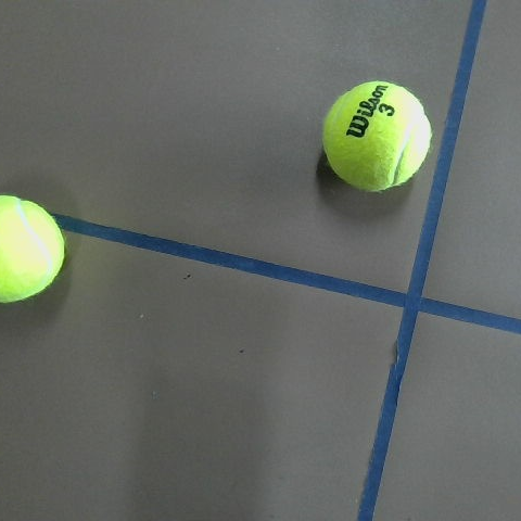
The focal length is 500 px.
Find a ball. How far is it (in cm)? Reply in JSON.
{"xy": [15, 239], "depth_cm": 30.1}
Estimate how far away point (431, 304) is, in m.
0.356
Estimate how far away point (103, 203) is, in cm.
35.8
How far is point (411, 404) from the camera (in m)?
0.352
